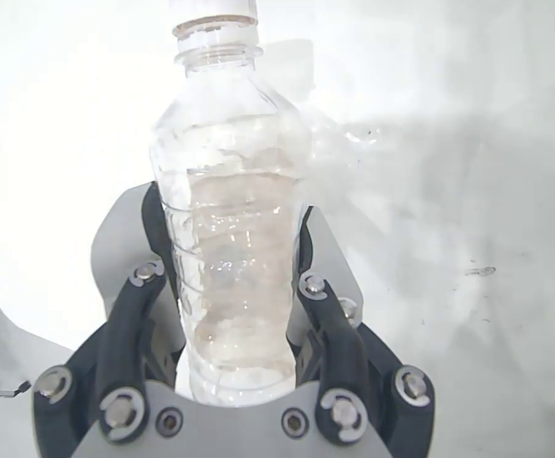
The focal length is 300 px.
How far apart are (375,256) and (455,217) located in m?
0.041

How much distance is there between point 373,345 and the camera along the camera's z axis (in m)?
0.089

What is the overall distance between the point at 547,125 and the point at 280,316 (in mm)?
137

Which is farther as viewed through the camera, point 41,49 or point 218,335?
point 41,49

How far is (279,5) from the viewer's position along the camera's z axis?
13.9 cm

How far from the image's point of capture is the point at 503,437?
17.8 centimetres

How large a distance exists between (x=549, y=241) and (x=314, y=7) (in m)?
0.151

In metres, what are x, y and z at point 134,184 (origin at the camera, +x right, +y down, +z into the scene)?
(-0.098, -0.030, 0.190)

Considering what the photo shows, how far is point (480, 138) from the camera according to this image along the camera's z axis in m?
0.138

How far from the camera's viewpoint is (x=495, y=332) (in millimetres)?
160

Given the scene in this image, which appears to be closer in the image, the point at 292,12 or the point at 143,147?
the point at 292,12

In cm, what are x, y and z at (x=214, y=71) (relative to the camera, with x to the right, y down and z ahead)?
(-2.1, -5.4, 9.6)

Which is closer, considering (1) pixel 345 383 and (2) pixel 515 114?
(1) pixel 345 383

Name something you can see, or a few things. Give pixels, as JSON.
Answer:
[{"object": "clear plastic bottle", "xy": [230, 151]}]

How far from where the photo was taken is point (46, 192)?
215 mm

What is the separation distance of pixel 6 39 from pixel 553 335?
394mm

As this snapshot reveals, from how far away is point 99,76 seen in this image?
17.4cm

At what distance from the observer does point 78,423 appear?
0.198ft
